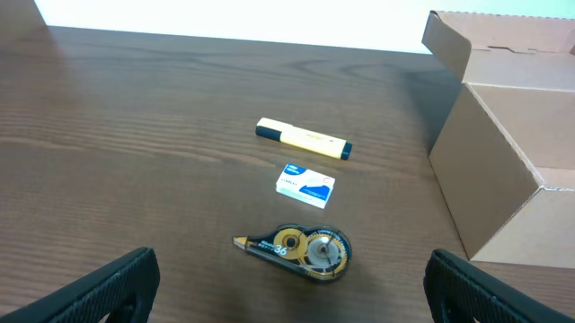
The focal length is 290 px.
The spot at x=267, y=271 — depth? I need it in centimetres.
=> ~24 cm
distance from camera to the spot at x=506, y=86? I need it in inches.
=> ~11 in
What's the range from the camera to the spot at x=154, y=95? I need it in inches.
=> ~17 in
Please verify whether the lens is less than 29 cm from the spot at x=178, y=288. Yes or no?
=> yes
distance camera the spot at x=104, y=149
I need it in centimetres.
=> ~33 cm
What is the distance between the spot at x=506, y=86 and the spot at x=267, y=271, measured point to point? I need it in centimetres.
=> ~29 cm
